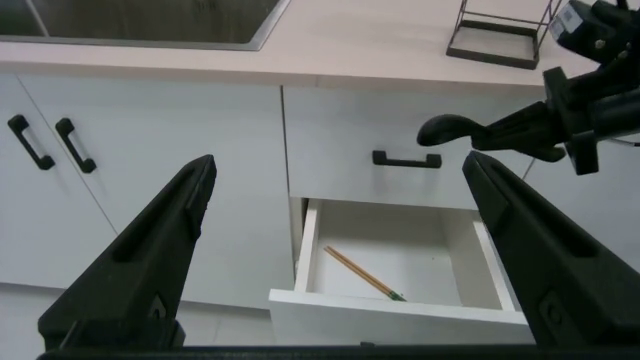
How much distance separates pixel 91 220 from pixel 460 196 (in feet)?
2.234

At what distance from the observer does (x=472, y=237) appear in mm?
584

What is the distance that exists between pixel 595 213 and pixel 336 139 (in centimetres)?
44.7

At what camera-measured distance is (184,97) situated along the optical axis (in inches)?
17.70

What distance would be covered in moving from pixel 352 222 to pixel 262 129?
338 mm

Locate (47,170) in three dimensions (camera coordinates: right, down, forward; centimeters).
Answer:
(-46.2, -2.5, 55.0)

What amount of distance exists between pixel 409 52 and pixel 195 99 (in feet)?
0.998

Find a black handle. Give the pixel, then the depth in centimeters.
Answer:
(405,159), 49.3 centimeters

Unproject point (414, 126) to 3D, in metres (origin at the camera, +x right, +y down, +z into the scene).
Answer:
(0.125, -0.081, 0.456)

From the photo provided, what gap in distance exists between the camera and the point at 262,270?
0.696 meters

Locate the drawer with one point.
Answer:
[395,299]

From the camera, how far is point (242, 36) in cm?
76.9

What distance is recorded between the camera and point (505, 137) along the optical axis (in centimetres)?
31.5

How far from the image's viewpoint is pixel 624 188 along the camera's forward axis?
1.676 feet

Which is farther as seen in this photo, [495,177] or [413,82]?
[413,82]

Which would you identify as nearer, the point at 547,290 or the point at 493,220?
the point at 547,290

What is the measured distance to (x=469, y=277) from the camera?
0.581 metres

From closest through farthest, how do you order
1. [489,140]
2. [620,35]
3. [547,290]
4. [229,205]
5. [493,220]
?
[547,290] → [493,220] → [620,35] → [489,140] → [229,205]

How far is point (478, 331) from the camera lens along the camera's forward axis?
42.6cm
